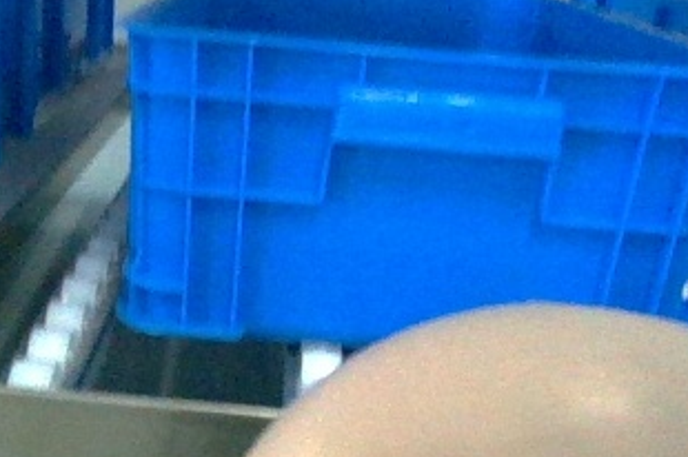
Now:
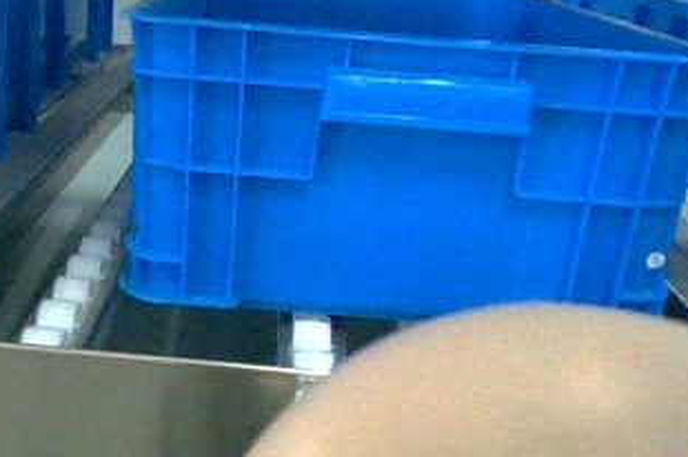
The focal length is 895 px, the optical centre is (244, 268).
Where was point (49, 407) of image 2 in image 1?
[39, 451]
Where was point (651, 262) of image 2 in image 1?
[687, 293]
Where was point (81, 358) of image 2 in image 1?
[71, 402]
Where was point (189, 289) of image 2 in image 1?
[191, 318]
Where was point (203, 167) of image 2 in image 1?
[205, 190]
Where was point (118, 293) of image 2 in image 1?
[115, 322]
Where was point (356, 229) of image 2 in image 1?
[369, 256]
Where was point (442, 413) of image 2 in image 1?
on the gripper
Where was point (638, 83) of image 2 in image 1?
[677, 101]
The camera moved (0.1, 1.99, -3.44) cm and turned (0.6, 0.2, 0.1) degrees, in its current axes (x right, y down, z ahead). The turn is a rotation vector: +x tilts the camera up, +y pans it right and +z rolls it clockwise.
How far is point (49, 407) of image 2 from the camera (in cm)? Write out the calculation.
Match in image 1: (39, 451)
Lens distortion: small
With the camera's turn undone = (39, 451) rotated by (-0.6, -0.2, -0.1) degrees = (36, 461)
Parallax in y = 461 - 407 = 54 px
Pixels from centre = 461 - 268 = 193 px
Depth = (focal length × move down - pixels from centre × move ahead) / parallax = (895 × 1.99 - 193 × (-3.44)) / 54 = (1781.05 - (-663.92)) / 54 = 2444.97 / 54 = 45.3 cm
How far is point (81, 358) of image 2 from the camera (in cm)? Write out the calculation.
Match in image 1: (71, 402)
Lens distortion: small
With the camera's turn undone = (71, 402) rotated by (-0.6, -0.2, -0.1) degrees = (68, 412)
Parallax in y = 412 - 358 = 54 px
Pixels from centre = 412 - 268 = 144 px
Depth = (focal length × move down - pixels from centre × move ahead) / parallax = (895 × 1.99 - 144 × (-3.44)) / 54 = (1781.05 - (-495.36)) / 54 = 2276.41 / 54 = 42.2 cm
